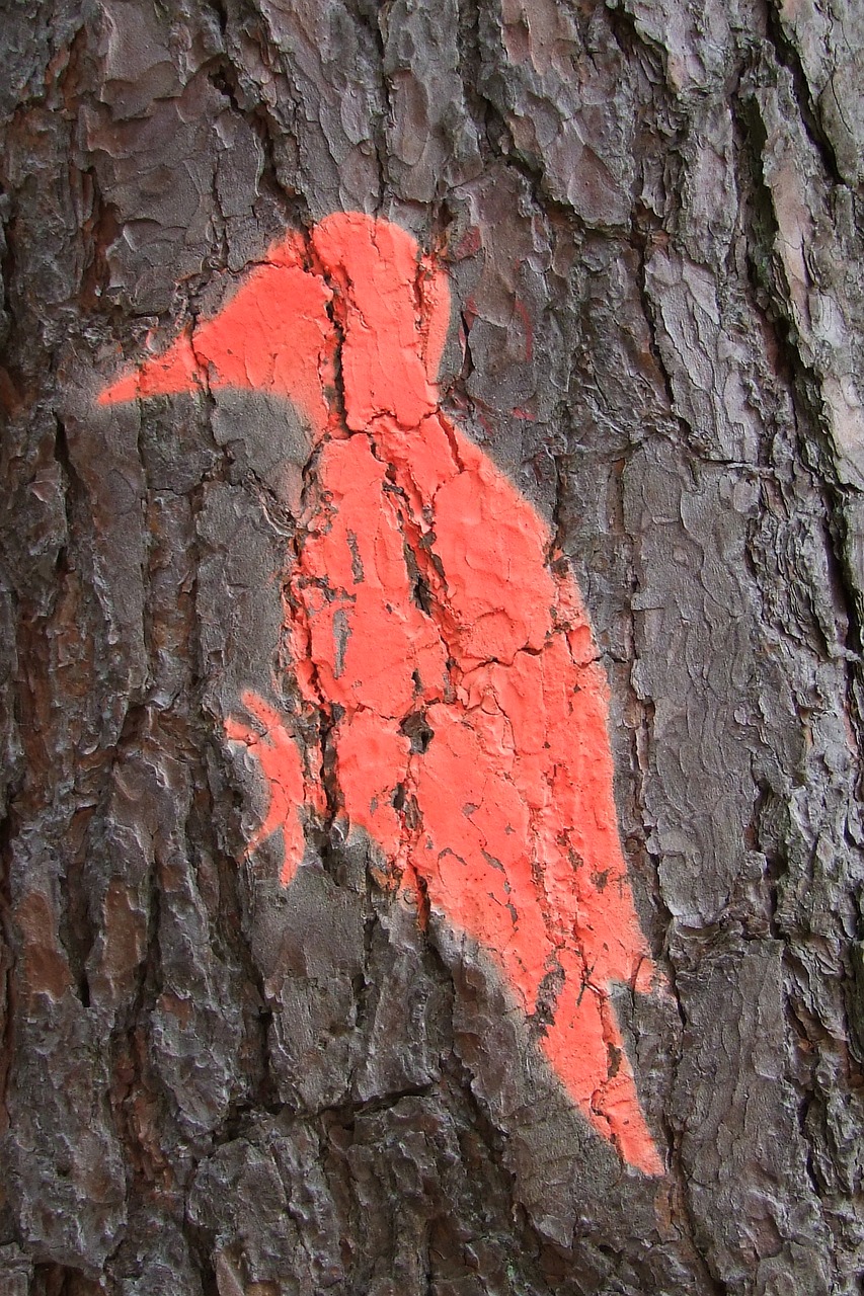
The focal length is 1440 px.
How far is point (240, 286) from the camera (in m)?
0.343
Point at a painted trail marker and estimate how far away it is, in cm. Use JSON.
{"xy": [430, 647], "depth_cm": 34.6}
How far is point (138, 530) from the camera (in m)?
0.345
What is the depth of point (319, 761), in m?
0.345
